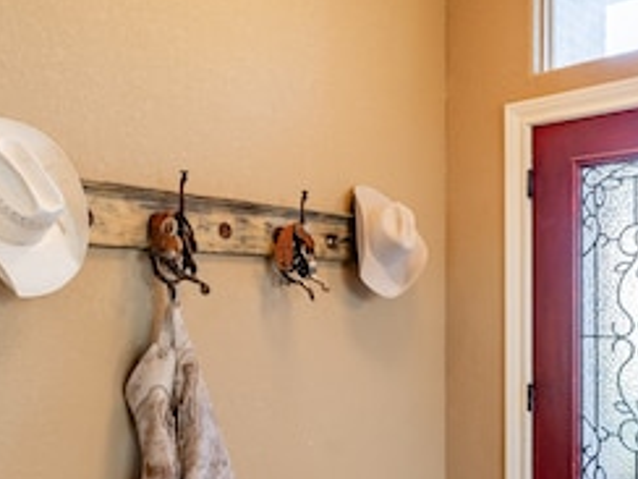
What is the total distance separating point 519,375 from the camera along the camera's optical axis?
2.43 m

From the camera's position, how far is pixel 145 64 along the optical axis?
71.4 inches

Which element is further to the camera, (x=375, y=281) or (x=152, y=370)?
(x=375, y=281)

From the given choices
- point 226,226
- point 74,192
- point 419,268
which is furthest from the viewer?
point 419,268

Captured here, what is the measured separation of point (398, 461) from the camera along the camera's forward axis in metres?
2.42

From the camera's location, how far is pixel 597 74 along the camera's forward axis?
2305 mm

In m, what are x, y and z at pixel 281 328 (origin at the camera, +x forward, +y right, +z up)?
(2.07, -0.11, -0.27)

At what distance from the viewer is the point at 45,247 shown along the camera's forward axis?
149cm

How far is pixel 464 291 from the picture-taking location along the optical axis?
262cm

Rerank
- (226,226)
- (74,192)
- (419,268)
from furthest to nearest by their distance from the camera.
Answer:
(419,268) → (226,226) → (74,192)

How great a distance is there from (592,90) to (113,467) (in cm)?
186

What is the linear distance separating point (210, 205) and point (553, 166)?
1.24 metres

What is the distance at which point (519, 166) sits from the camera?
248 centimetres

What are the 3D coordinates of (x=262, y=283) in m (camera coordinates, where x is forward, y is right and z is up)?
(2.02, -0.16, -0.14)

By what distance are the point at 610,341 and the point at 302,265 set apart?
1.07 meters

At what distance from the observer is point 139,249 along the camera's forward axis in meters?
1.75

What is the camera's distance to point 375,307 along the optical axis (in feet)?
7.74

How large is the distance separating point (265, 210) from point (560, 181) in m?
1.06

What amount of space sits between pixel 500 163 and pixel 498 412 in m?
0.92

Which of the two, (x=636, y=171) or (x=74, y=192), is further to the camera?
(x=636, y=171)

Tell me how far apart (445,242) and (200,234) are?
3.80ft

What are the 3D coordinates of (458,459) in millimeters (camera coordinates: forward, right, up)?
(2586, 546, -852)

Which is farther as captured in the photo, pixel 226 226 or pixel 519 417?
pixel 519 417
